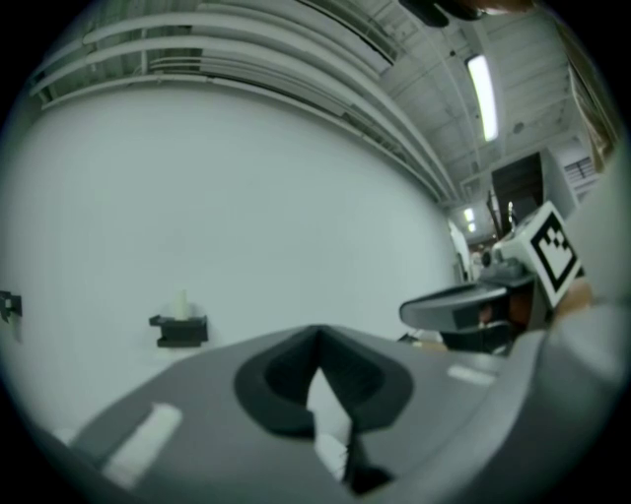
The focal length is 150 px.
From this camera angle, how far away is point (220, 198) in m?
0.52

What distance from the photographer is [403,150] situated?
4.803 ft

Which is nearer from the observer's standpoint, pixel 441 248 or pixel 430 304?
pixel 430 304

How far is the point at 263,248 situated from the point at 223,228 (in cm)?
17.4

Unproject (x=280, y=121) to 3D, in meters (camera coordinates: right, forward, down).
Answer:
(-0.253, 0.797, -0.881)

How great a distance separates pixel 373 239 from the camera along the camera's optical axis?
0.98m

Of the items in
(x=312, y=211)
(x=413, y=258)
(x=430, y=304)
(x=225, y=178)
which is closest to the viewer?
(x=430, y=304)

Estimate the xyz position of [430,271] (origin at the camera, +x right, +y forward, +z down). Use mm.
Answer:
(1318, 1499, 230)

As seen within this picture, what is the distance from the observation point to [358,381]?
63mm

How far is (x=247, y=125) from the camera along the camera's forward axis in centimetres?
65.6

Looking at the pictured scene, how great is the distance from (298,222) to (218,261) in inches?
15.04

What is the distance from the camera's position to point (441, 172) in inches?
74.75

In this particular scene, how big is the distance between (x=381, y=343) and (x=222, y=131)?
994mm

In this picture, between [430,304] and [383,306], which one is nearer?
[430,304]

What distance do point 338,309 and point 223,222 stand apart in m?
0.64

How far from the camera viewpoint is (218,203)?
510 mm

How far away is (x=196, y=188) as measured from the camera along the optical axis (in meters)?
0.47
